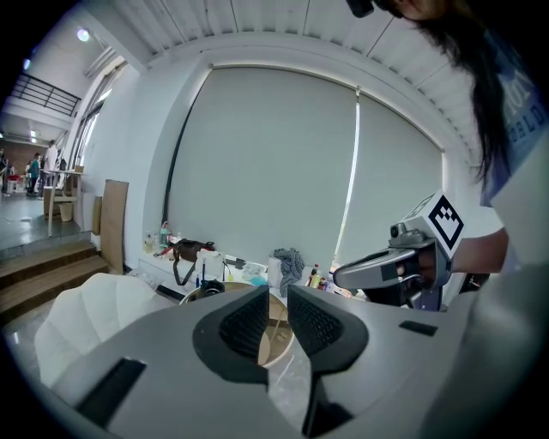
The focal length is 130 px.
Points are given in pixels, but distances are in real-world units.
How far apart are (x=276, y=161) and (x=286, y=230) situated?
0.588 metres

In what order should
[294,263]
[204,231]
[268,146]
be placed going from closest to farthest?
[294,263], [268,146], [204,231]

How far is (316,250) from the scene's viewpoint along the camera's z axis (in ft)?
3.579

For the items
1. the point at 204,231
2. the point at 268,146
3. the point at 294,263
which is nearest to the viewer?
the point at 294,263

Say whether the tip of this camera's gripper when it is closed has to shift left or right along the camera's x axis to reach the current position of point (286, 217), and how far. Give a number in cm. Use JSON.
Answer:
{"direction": "right", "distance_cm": 8.3}

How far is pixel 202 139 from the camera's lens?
3.402 feet

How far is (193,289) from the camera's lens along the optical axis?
0.935 metres

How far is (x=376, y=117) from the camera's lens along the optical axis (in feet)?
3.196

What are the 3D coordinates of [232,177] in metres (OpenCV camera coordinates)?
(-0.381, -0.369, 1.063)

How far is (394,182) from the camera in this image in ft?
3.381

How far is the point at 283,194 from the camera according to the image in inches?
41.64

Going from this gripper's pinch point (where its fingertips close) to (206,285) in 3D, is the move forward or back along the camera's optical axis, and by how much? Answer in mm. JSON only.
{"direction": "forward", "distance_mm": 357}

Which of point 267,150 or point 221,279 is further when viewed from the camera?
point 267,150

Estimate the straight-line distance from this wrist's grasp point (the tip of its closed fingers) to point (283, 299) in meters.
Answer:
0.974

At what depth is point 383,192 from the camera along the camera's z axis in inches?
41.04

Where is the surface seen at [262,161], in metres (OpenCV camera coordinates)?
(-0.118, -0.498, 1.039)

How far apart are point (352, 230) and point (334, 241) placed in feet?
0.668

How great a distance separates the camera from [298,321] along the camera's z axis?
8.9 centimetres

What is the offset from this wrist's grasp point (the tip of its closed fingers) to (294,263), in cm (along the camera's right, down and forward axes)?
(12.9, 26.6, 80.8)

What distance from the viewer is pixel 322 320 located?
0.067 metres

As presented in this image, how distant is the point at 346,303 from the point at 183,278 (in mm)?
1246

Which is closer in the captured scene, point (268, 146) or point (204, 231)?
point (268, 146)

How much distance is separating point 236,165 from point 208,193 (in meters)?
0.356

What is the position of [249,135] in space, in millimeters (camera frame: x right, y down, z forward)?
(-238, -751, 1019)

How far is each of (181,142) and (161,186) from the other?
49.4cm

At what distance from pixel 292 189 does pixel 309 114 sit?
743 mm
